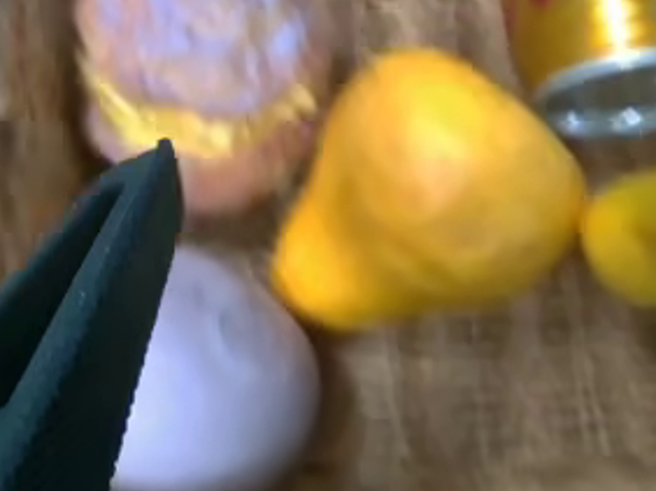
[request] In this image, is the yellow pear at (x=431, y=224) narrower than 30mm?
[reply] No
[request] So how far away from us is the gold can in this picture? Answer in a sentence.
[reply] Measured from the camera, the gold can is 195mm away.
